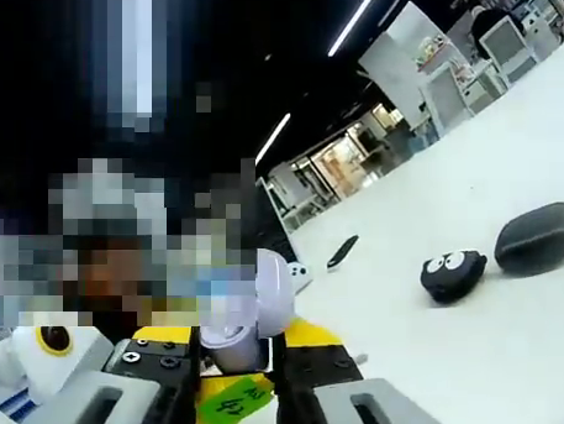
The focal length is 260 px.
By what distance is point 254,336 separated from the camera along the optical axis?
0.090 m

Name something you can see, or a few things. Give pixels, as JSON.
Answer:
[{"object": "desk", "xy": [497, 377]}, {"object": "dark oval case", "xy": [534, 239]}]

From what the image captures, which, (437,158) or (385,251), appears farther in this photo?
(437,158)

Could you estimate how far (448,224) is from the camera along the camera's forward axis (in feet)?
1.092

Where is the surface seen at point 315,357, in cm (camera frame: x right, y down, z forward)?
(1.3, 4.9, 7.9)

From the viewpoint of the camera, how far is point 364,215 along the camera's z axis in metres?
0.767

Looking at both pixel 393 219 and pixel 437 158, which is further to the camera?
pixel 437 158

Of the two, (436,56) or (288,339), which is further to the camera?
(436,56)

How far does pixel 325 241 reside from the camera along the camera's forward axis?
32.43 inches

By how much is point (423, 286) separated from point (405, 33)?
414.8 centimetres

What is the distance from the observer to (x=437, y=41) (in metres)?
2.554

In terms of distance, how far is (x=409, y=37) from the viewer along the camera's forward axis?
2875 millimetres

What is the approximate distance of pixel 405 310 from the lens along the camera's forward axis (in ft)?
0.803

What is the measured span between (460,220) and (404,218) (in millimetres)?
192

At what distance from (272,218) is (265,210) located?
2.9 centimetres

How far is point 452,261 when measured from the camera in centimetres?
20.6

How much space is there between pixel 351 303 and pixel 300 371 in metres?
0.304

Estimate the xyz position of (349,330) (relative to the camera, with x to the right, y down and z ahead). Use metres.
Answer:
(0.085, 0.141, 0.284)
